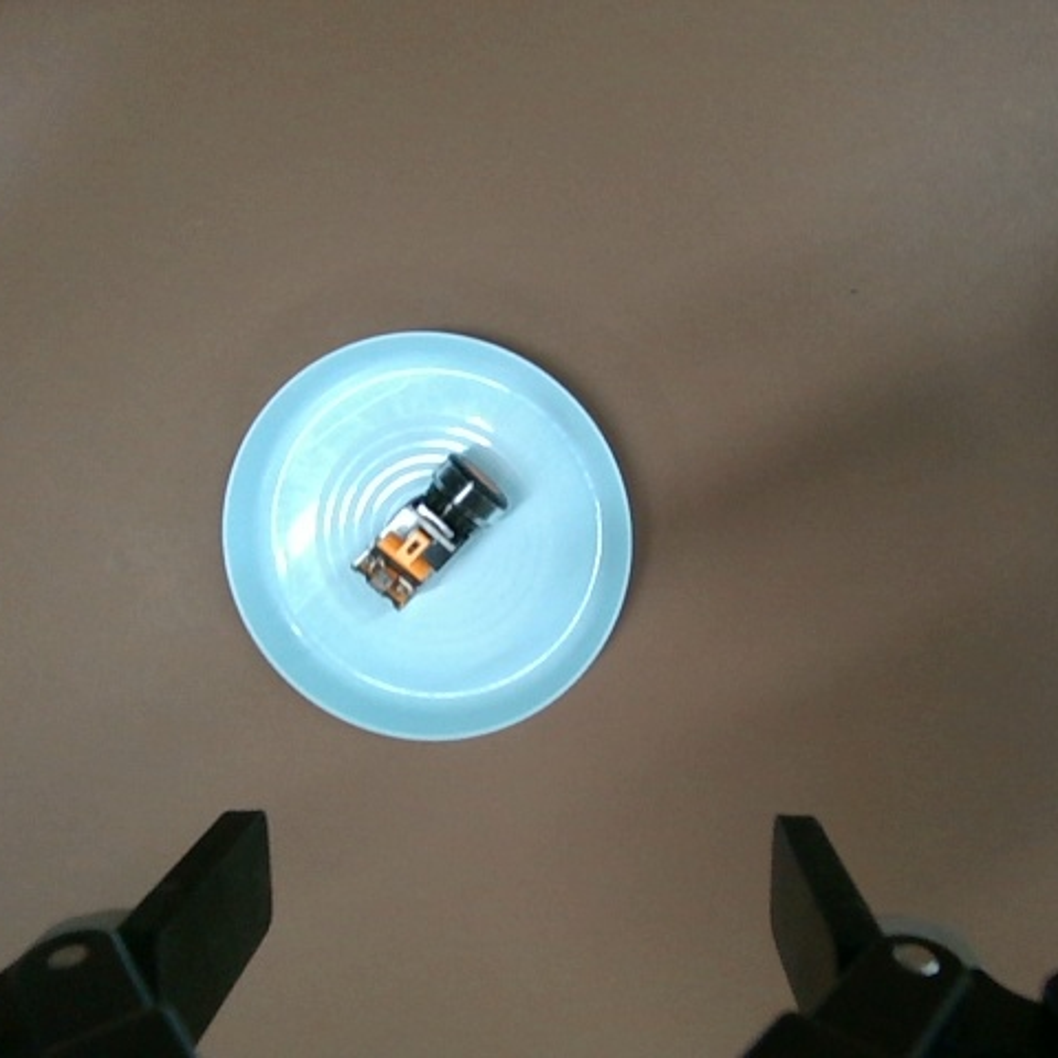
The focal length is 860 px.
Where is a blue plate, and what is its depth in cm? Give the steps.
Pixel: (508, 627)
Endpoints: (223, 536), (631, 536)
Span in the image = 631 - 223 = 408 px
Real span ~ 18.7 cm
Depth = focal length * real span / span in the image = 860 * 18.7 / 408 = 39.4 cm
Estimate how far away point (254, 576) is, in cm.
39.7
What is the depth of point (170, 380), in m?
0.40
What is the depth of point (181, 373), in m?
0.40
